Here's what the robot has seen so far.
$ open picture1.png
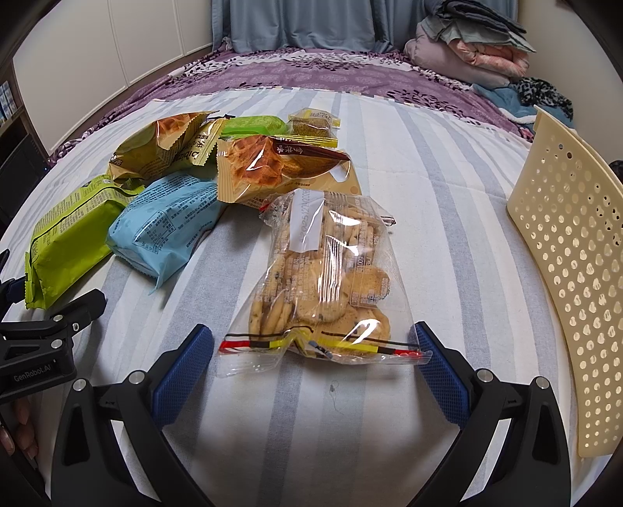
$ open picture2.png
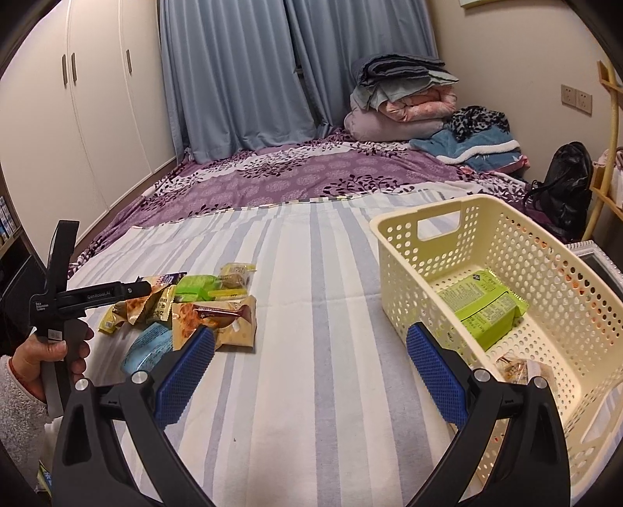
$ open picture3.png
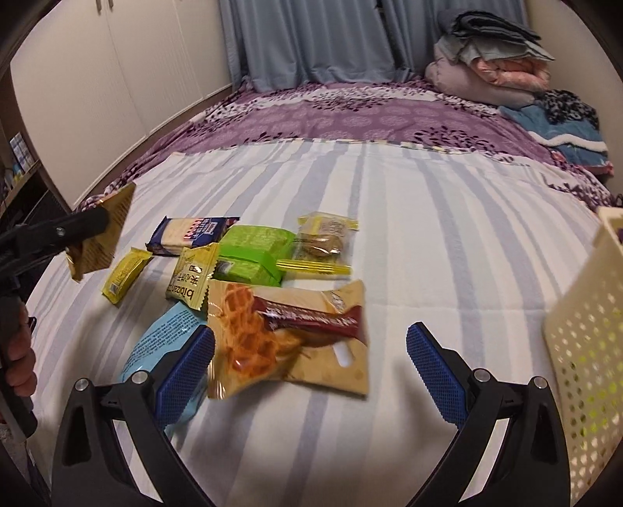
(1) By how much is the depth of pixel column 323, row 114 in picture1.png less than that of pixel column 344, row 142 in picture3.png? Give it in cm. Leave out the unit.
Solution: 32.8
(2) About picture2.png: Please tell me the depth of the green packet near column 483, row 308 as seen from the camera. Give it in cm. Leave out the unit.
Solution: 18.5
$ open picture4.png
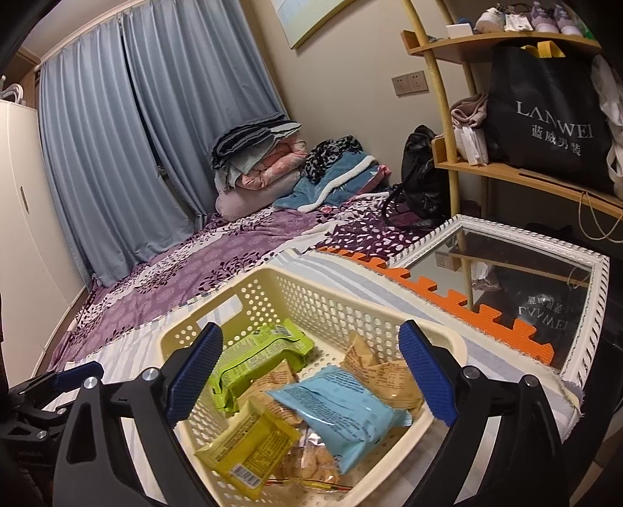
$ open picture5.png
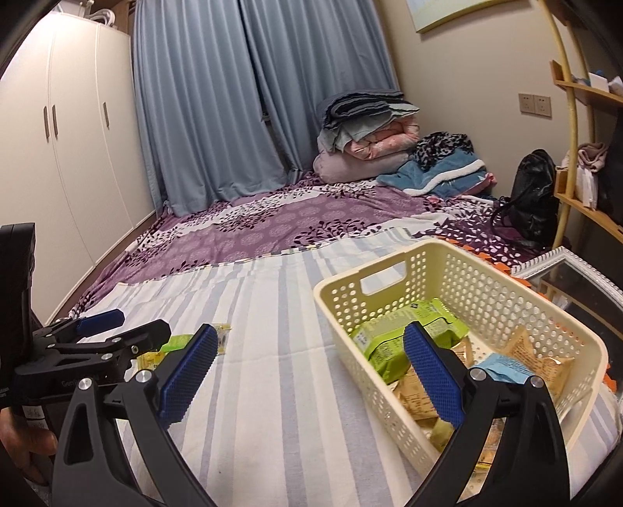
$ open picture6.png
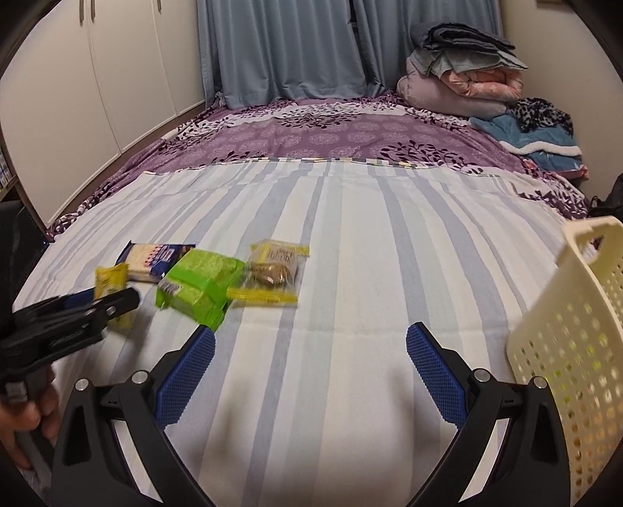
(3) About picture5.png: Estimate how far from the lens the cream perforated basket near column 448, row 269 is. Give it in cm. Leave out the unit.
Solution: 28.5
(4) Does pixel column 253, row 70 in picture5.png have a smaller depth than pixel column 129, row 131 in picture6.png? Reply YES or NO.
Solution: NO
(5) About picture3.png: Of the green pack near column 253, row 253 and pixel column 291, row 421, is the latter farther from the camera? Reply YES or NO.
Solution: NO
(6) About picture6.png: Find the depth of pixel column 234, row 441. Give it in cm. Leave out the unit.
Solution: 11.2
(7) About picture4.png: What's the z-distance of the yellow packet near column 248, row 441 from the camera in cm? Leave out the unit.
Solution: 13.4
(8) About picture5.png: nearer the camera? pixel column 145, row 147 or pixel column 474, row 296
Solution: pixel column 474, row 296
